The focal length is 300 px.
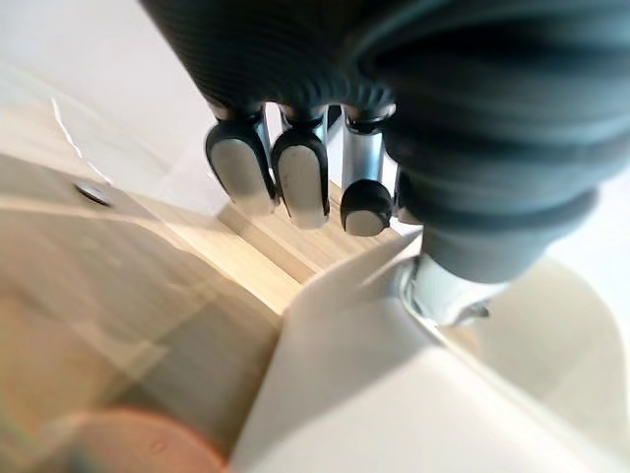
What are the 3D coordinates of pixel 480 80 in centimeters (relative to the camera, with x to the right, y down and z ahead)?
(2.1, -2.2, 3.9)

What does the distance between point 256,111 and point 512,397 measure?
4.12 inches

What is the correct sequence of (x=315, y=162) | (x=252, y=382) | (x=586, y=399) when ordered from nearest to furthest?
(x=252, y=382)
(x=315, y=162)
(x=586, y=399)

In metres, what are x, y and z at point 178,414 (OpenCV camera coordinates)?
(-0.027, 0.032, 0.056)

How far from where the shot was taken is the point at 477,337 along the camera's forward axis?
0.560 ft

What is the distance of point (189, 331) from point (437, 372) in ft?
0.228

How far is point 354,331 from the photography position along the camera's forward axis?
81 mm

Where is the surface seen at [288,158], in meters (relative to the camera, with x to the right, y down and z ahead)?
(-0.012, -0.030, 0.102)

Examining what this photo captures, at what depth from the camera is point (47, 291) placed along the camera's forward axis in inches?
2.51

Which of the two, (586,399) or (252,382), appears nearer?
(252,382)

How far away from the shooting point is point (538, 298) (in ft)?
0.570

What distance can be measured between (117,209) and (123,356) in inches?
3.76

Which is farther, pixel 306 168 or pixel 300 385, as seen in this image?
pixel 306 168

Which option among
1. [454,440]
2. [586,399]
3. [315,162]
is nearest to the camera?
[454,440]

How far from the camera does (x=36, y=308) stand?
0.057m

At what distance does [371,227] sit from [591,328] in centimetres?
15.3

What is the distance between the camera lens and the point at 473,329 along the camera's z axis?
163mm

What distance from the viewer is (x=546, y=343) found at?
0.169 metres

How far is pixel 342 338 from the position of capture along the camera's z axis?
8.1 centimetres

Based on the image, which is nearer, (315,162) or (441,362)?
(441,362)

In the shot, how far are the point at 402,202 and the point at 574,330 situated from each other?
0.526ft

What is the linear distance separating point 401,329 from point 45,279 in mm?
84

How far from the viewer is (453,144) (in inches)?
1.87
